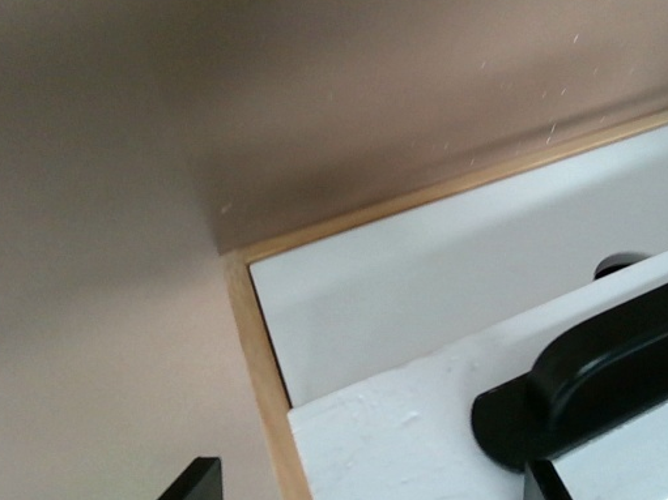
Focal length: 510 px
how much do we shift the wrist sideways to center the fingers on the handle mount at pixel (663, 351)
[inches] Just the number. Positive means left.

-4.2

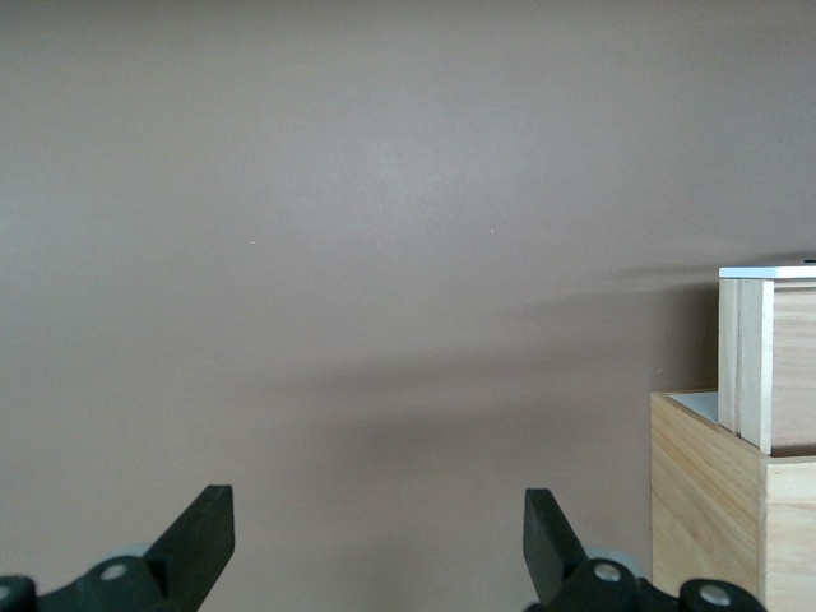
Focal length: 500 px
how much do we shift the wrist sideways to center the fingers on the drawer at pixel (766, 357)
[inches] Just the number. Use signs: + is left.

-11.8

